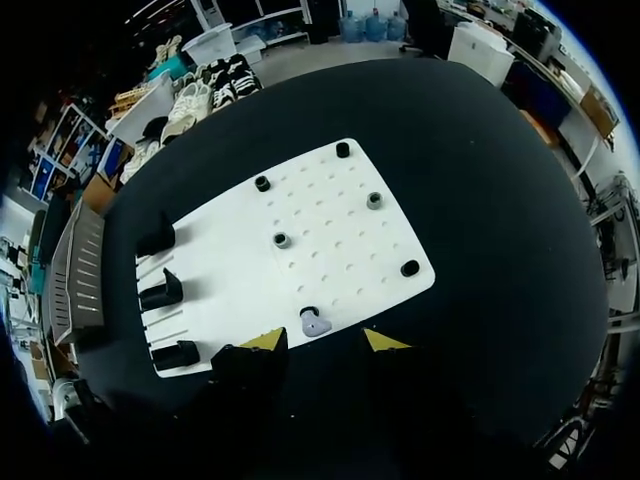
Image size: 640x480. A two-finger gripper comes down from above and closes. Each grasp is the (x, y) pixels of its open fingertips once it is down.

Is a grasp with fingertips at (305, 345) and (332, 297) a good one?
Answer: Yes

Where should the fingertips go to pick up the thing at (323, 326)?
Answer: [[306, 343], [332, 300]]

